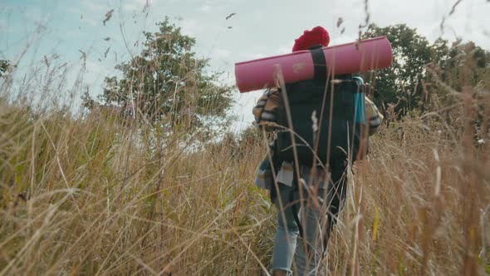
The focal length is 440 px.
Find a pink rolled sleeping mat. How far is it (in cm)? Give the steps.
Pixel: (315, 63)
Endpoints: (235, 76), (391, 50)
Size in the image = √((391 − 235)² + (76 − 50)²) = 158 px
Actual size ≈ 58.2 cm
Depth = focal length × actual size / size in the image = 440 × 58.2 / 158 = 162.1 cm
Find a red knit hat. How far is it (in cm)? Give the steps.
Pixel: (311, 39)
Endpoints: (292, 46), (327, 32)
Size in the image = √((327 − 292)² + (46 − 32)²) = 38 px
Actual size ≈ 15.6 cm
Depth = focal length × actual size / size in the image = 440 × 15.6 / 38 = 180.6 cm
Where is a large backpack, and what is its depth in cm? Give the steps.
Pixel: (322, 120)
Endpoints: (277, 155), (363, 89)
Size in the image = √((363 − 277)² + (155 − 89)²) = 108 px
Actual size ≈ 39.3 cm
Depth = focal length × actual size / size in the image = 440 × 39.3 / 108 = 160.1 cm
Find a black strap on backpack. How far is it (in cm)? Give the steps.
Pixel: (319, 64)
Endpoints: (316, 47), (322, 81)
Size in the image = √((322 − 316)² + (81 − 47)²) = 35 px
Actual size ≈ 12.3 cm
Depth = focal length × actual size / size in the image = 440 × 12.3 / 35 = 154.6 cm
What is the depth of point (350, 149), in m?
1.626
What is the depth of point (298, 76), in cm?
163.9
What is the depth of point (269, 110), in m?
1.734
